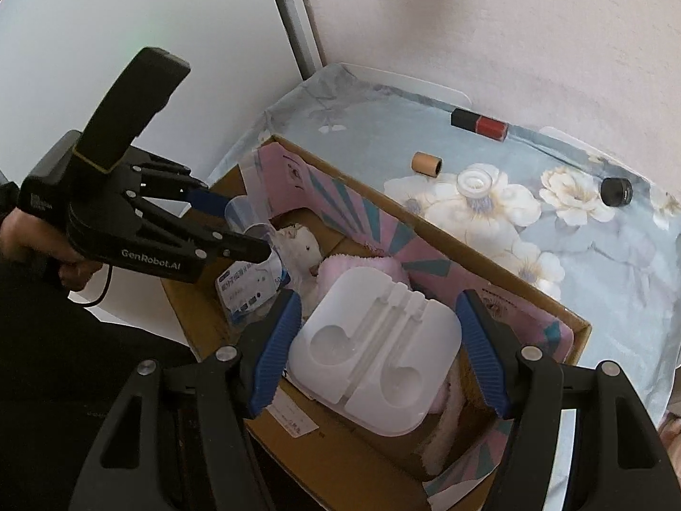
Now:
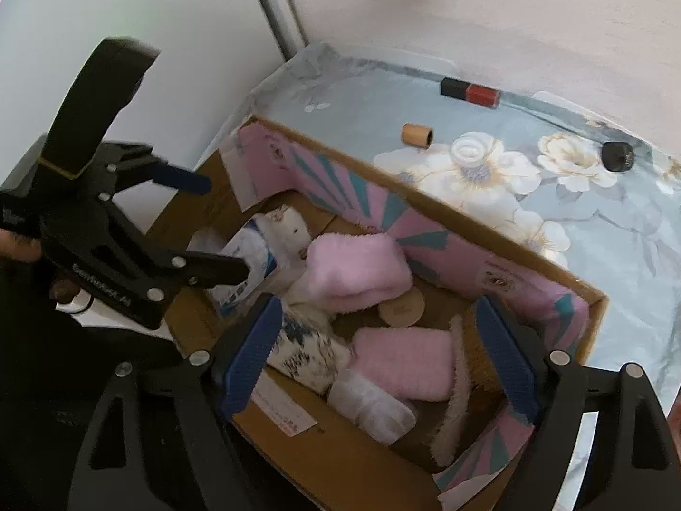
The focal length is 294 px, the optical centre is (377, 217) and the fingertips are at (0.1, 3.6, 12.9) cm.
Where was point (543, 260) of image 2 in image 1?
[534, 289]
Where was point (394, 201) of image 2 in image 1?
[401, 227]
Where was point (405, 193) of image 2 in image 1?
[411, 220]
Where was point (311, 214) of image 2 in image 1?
[322, 233]
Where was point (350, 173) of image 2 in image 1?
[362, 198]
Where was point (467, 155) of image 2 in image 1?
[473, 186]
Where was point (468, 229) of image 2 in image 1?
[467, 258]
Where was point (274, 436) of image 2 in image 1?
[280, 436]
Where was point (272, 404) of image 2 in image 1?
[278, 407]
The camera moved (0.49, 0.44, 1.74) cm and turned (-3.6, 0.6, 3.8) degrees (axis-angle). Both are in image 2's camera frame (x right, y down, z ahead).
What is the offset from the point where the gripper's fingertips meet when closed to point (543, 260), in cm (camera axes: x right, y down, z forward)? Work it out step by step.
Match in image 1: (534, 289)
Lens distortion: too large to triangulate
Depth ≈ 13.2 cm
Right of the camera ≈ 8.5 cm
Down from the camera ≈ 2.2 cm
From the fingertips = (right, down, depth) − fingertips = (8.5, 2.2, 13.2) − (0.1, 3.6, 12.9) = (8.4, -1.4, 0.3) cm
Between the fingers? no
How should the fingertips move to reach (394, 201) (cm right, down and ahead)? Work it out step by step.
Match in image 1: (401, 227)
Lens distortion: small
Without the rotation = (401, 227) rotated by (3.6, -0.6, -3.8) degrees = (398, 207)
Parallax in y = 207 − 201 = 6 px, too small to triangulate
Depth ≈ 18.7 cm
Right of the camera = (x − centre x) × depth ÷ focal length = (394 − 377) × 18.7 ÷ 294 = 1.1 cm
Down from the camera = (y − centre y) × depth ÷ focal length = (201 − 217) × 18.7 ÷ 294 = -1.0 cm
From the fingertips = (right, down, depth) − fingertips = (1.1, -1.0, 18.7) − (0.1, 3.6, 12.9) = (1.0, -4.6, 5.8) cm
Between the fingers? no
